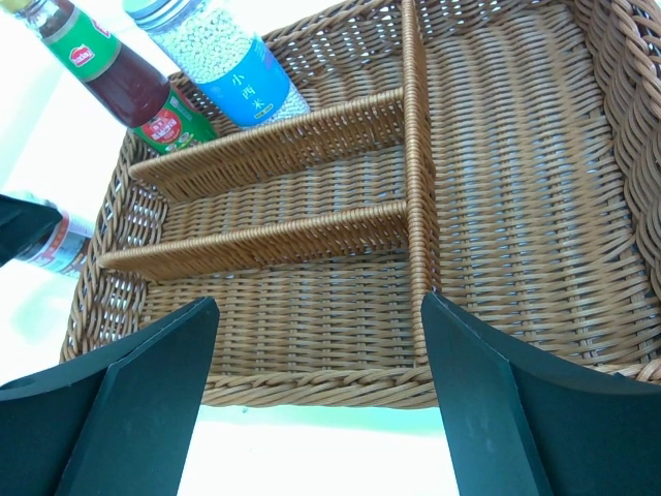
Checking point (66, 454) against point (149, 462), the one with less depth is point (66, 454).
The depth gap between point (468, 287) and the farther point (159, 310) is one hundred one millimetres.
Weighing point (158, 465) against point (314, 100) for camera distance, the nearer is point (158, 465).
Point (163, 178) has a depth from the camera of three hundred fifty-seven millimetres.
